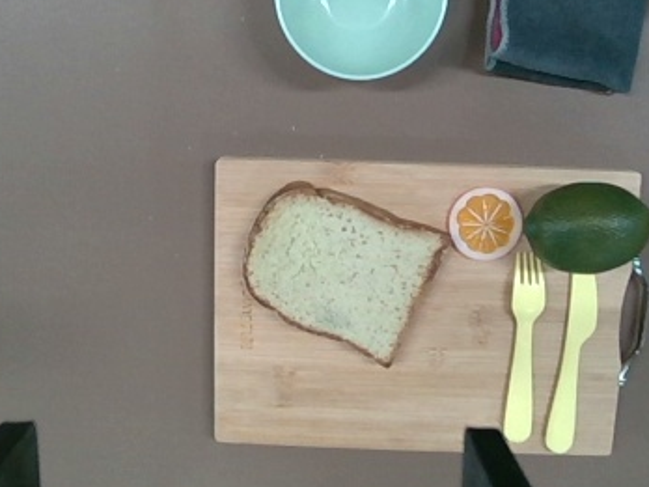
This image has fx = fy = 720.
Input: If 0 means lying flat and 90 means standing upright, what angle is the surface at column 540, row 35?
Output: 26 degrees
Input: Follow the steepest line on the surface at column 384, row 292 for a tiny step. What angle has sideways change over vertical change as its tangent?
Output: 87 degrees
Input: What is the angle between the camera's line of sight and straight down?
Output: 14 degrees
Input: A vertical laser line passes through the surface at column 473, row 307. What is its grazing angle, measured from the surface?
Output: 89 degrees
